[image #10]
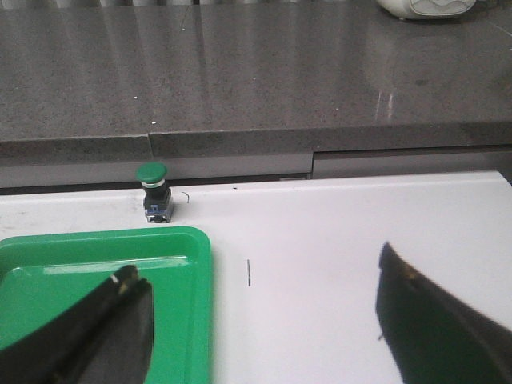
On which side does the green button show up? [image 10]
Left
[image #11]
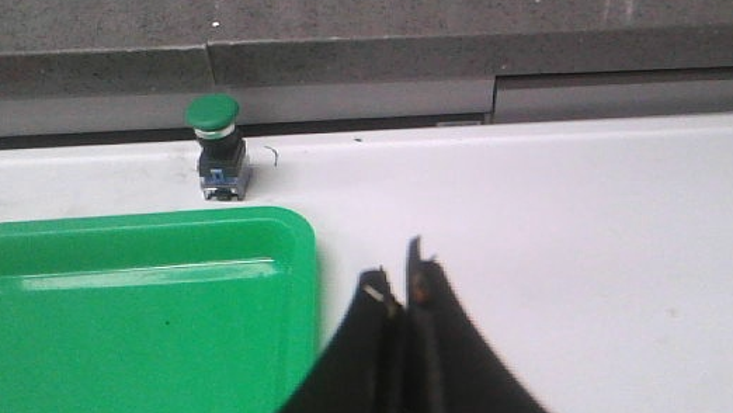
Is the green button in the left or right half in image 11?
Left
